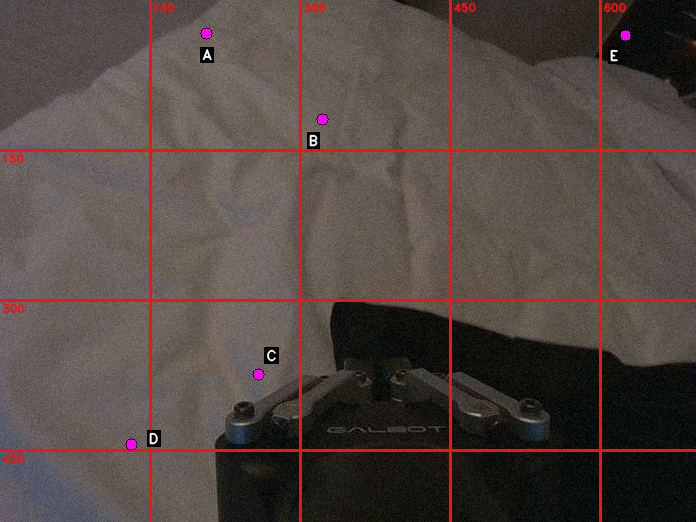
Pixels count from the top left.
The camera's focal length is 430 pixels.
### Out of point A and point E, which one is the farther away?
point E

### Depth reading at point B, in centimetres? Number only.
55.5

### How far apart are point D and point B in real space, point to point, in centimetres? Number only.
44.0

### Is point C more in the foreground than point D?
No.

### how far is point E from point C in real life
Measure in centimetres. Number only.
382.3

